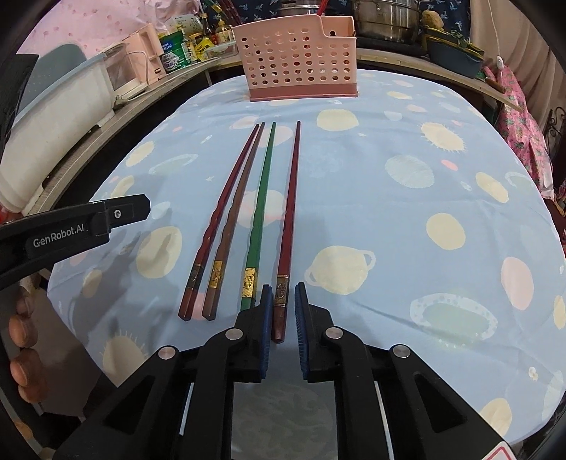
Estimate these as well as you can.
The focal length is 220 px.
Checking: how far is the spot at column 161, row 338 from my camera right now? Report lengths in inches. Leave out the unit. 4.8
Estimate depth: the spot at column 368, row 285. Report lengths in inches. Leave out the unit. 4.9
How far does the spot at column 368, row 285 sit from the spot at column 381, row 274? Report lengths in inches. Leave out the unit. 0.4
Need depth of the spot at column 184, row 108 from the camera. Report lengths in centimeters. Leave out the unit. 38.6
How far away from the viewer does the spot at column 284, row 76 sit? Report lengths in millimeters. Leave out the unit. 278
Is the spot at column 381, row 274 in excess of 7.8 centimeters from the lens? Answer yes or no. Yes
